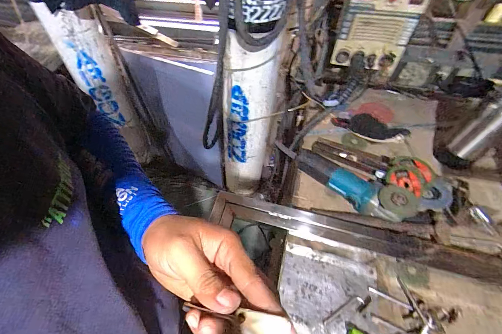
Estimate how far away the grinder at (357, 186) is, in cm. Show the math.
Edges: (296, 159), (420, 210)
True size ~ 32.2 cm
Size in the image = sqrt((420 - 296)**2 + (210 - 159)**2) = 134 px
Focal length ~ 260 px
Depth = focal length * true size / size in the image = 260 * 32.2 / 134 = 62.5 cm
